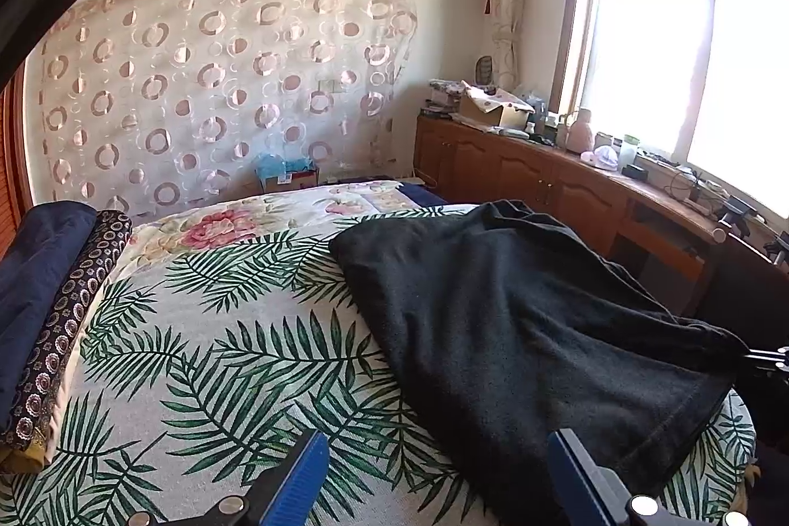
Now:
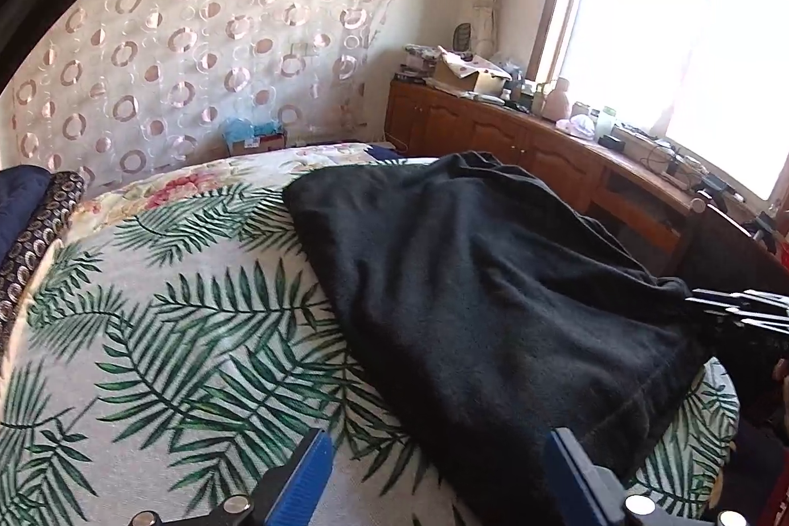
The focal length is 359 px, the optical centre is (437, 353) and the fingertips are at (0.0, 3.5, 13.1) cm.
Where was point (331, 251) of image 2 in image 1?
[381, 305]
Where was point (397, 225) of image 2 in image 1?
[439, 278]
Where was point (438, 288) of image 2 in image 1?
[480, 339]
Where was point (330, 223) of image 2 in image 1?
[379, 278]
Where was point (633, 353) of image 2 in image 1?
[656, 392]
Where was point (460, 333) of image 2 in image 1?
[500, 382]
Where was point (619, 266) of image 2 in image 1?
[644, 310]
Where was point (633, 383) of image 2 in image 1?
[653, 421]
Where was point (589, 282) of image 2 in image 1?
[617, 327]
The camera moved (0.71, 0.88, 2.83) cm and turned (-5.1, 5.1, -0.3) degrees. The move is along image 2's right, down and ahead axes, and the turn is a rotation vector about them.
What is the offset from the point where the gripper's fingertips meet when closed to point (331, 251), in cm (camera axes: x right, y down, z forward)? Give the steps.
In image 1: (381, 305)
Lens distortion: too large to triangulate
Depth by eye ≈ 21.4 cm
Right of the camera ≈ -6.7 cm
Down from the camera ≈ -6.5 cm
Offset = (right, down, depth) - fingertips = (-6.7, -6.5, 21.4) - (0.0, 3.5, 13.1) = (-6.7, -10.0, 8.3) cm
Would closing now pinch that exact spot? no
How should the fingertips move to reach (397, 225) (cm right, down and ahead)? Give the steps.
In image 1: (439, 278)
Lens distortion: too large to triangulate
Depth by eye ≈ 23.6 cm
Right of the camera ≈ -2.7 cm
Down from the camera ≈ -8.8 cm
Offset = (right, down, depth) - fingertips = (-2.7, -8.8, 23.6) - (0.0, 3.5, 13.1) = (-2.7, -12.3, 10.5) cm
Would closing now pinch that exact spot? no
